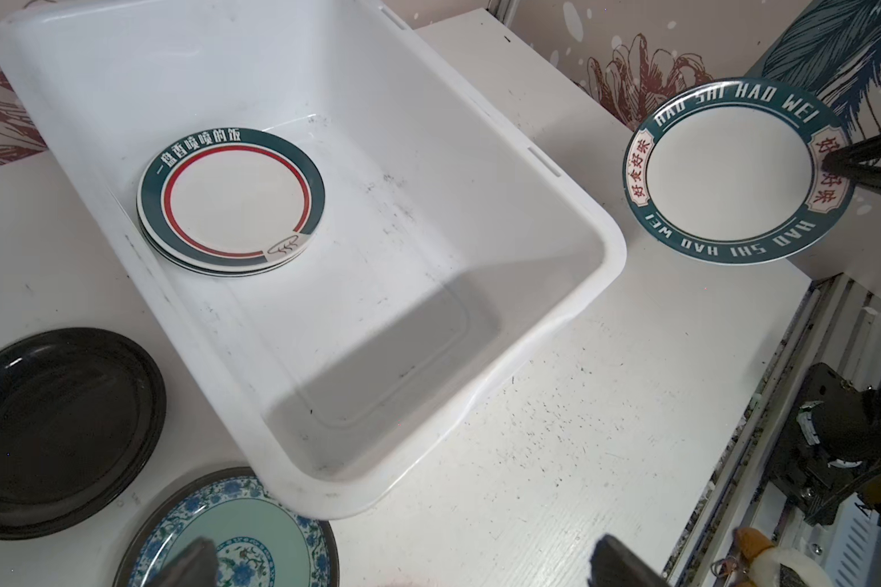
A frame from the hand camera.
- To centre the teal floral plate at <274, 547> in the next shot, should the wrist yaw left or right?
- Left.
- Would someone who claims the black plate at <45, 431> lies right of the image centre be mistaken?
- Yes.
